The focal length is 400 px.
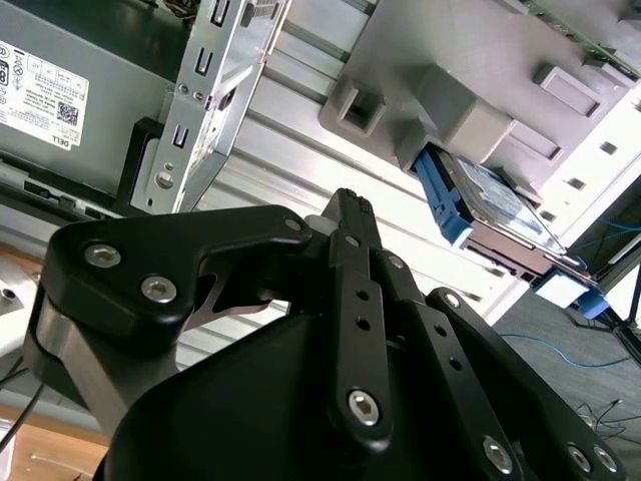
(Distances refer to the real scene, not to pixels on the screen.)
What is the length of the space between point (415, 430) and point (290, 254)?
0.182 feet

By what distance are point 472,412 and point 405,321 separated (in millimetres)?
31

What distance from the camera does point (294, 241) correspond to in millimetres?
108

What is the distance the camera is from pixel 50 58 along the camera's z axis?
0.190 meters

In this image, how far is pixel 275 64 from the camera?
1.098 ft

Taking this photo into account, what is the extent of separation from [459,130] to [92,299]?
0.645 ft

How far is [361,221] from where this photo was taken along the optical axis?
5.65 inches

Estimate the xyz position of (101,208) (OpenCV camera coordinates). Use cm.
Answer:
(-12.2, -1.7, 22.1)

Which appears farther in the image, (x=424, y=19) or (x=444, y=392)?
(x=424, y=19)

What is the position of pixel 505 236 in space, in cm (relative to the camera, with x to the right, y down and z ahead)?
(11.0, -0.1, 23.4)

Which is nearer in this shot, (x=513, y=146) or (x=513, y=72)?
(x=513, y=72)

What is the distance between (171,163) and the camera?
0.200m

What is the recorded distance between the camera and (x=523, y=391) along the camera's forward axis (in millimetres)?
91

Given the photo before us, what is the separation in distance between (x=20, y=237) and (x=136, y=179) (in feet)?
1.085

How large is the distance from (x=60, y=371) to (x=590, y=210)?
453mm

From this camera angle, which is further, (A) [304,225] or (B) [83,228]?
(A) [304,225]

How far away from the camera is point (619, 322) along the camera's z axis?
1.084 meters

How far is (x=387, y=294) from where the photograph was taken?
11.2 centimetres

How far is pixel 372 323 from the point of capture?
0.282 feet

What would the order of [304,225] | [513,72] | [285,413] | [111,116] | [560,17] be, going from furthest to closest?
[513,72] > [560,17] > [111,116] > [304,225] > [285,413]

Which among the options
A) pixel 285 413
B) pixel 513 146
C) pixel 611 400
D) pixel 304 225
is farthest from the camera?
pixel 611 400

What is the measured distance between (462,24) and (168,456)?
0.348 m

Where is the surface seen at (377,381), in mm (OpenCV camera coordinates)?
(10, 25, 70)
